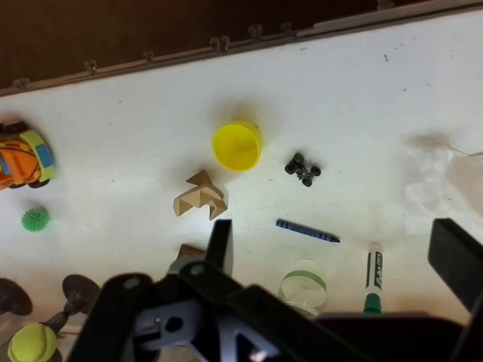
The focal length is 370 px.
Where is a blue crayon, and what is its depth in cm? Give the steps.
Pixel: (307, 230)
Edge pixels: (276, 222), (340, 240)
Size in the image = √((340 - 276)² + (240 - 222)²) = 66 px
Actual size ≈ 8.8 cm
Depth = focal length × actual size / size in the image = 370 × 8.8 / 66 = 49.3 cm
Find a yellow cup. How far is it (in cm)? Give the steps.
Pixel: (236, 146)
Edge pixels: (236, 121), (236, 172)
Size in the image = 172 - 121 = 51 px
Actual size ≈ 6.2 cm
Depth = focal length × actual size / size in the image = 370 × 6.2 / 51 = 45.0 cm
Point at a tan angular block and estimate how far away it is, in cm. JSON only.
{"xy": [199, 197], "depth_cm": 46.5}
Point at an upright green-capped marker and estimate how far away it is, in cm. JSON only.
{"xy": [374, 273], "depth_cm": 42.4}
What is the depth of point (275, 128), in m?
0.444
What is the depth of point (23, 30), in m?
1.509
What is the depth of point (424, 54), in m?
0.365
